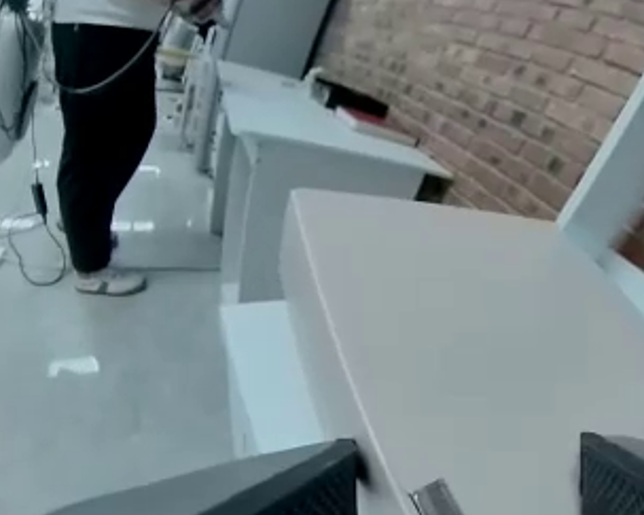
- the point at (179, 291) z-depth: 118.7 cm.
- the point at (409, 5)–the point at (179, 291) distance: 138.9 cm.
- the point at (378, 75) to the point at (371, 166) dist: 75.1 cm.
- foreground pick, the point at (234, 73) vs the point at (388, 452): The point at (388, 452).
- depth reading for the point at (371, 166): 81.4 cm.
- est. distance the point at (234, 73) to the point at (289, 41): 81.0 cm.
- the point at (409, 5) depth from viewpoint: 113.6 cm.
